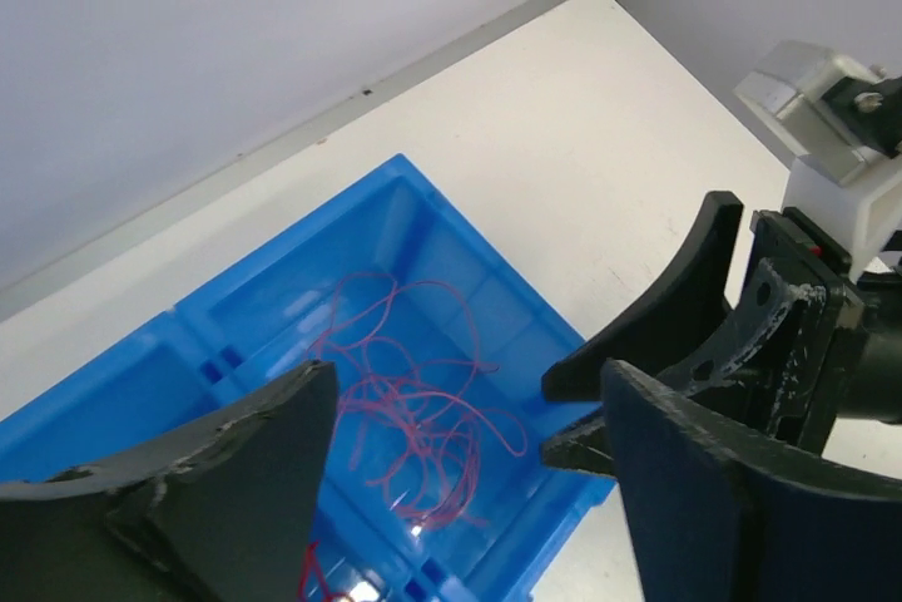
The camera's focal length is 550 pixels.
<question>What is the lateral distance, with direction, from the gripper tips to the blue bin near [390, 228], in metres? Roughly is fine. Format: JSON Count right as positive.</question>
<answer>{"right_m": -0.05}</answer>
<question>What's the range from the camera to the blue bin near [390, 228], in metres? Roughly is fine. Format: JSON</question>
<answer>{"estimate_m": 0.36}</answer>
